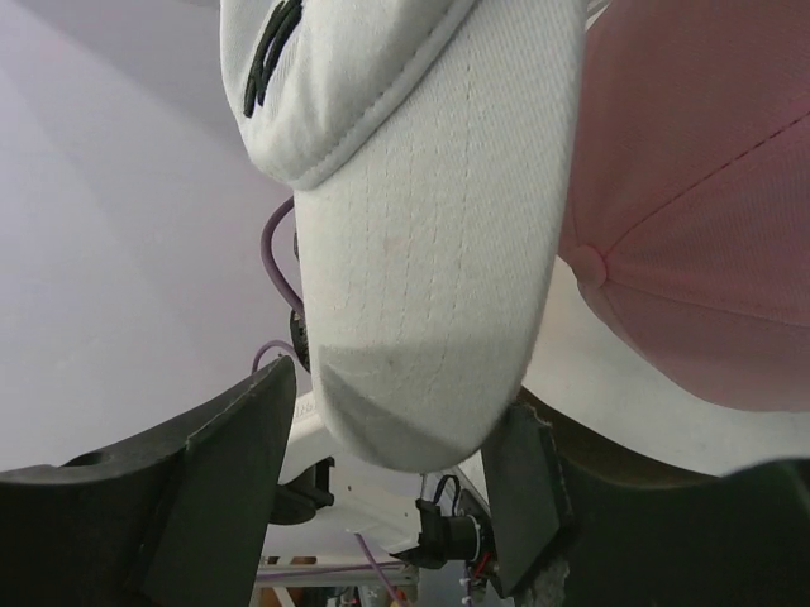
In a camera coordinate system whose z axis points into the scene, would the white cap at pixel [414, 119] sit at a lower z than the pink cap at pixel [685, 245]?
Yes.
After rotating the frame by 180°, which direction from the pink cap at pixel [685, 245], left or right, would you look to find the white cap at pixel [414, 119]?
Right.
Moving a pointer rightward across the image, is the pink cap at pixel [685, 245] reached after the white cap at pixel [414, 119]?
Yes.
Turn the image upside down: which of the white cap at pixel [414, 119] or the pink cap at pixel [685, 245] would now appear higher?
The pink cap.
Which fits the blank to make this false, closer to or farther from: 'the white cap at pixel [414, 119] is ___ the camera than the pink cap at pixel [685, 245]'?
Farther from.
